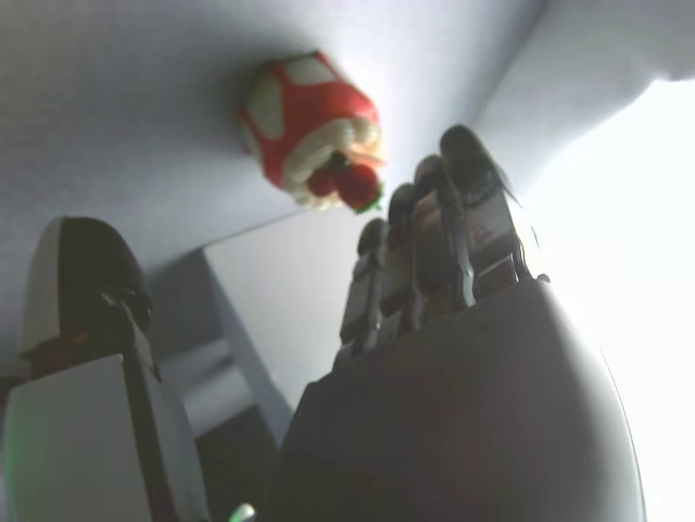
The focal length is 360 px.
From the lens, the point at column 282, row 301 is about 23.0 cm away.
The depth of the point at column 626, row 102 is 22.0 cm.
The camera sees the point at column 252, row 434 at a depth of 82.7 cm.
